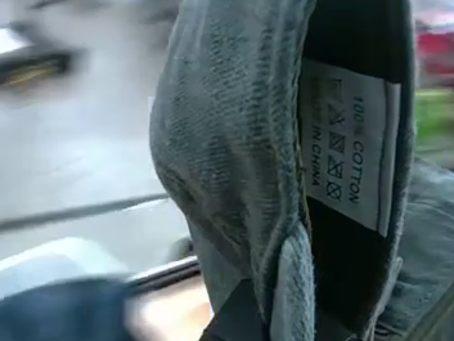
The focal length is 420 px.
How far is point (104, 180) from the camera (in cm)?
245.2
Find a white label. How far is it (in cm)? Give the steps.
Pixel: (349, 101)
Edge pixels: (340, 213), (351, 72)
Size in the image = √((351 − 340)² + (213 − 72)²) = 141 px
True size ≈ 3.6 cm
Depth = focal length × true size ÷ size in the image = 420 × 3.6 ÷ 141 = 10.7 cm
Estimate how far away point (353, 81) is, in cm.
9.8
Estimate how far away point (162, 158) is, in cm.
11.2
